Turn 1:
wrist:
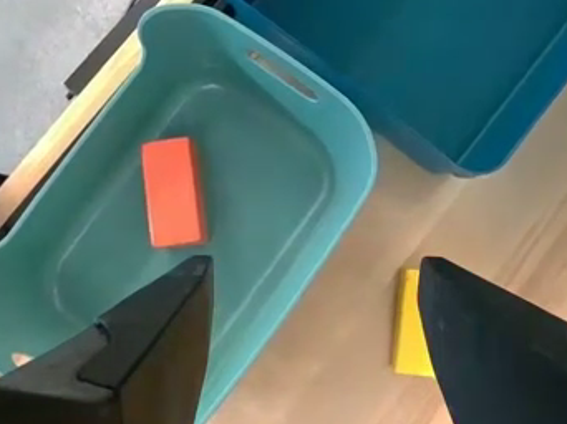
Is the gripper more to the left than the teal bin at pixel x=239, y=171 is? No.
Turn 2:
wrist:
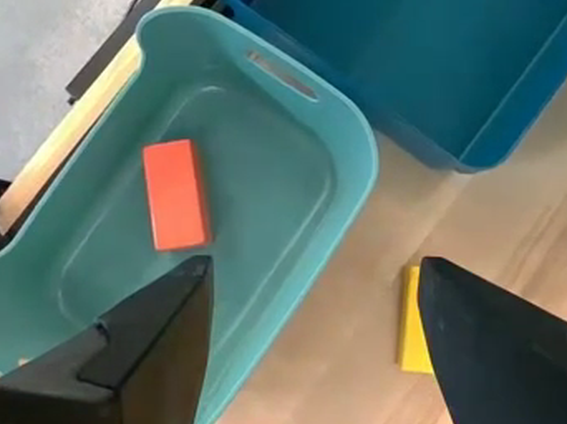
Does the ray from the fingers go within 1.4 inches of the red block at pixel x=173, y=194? No.
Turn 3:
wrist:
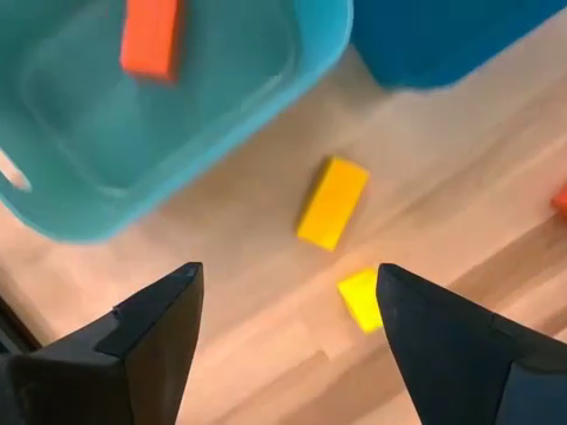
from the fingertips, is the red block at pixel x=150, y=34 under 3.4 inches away No.
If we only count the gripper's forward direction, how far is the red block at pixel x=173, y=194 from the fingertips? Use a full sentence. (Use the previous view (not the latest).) For the fingertips to be even with the red block at pixel x=173, y=194, the arm must advance 7.4 inches.
